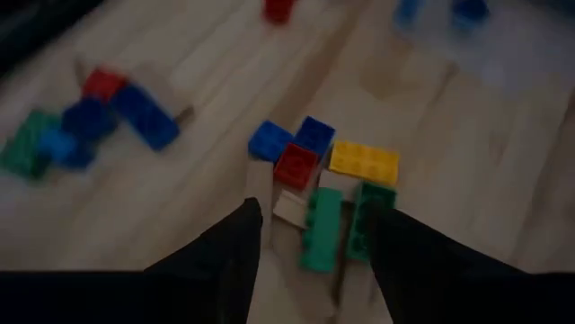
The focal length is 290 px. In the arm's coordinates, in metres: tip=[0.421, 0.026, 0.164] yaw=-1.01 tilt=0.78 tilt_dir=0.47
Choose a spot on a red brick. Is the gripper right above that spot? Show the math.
Red brick: pixel (296, 166)
Spot straight below the gripper: (288, 260)
Gap right in the image ≈ 0.007 m
Gap up in the image ≈ 0.081 m
Image right, in the arm's axes = (cos(yaw), sin(yaw)) = (cos(-1.01), sin(-1.01)) = (0.532, -0.847)
Image up, in the arm's axes = (-sin(yaw), cos(yaw)) = (0.847, 0.532)
Move = gap right × image right + gap up × image up = 0.007 × (0.532, -0.847) + 0.081 × (0.847, 0.532) = (0.072, 0.037) m
New position = tip + move = (0.421, 0.026) + (0.072, 0.037) = (0.493, 0.063) m
Length of the move = √(0.072² + 0.037²) = 0.081 m
Lined up (within 0.02 m)? 0.081 ≥ 0.02, so no
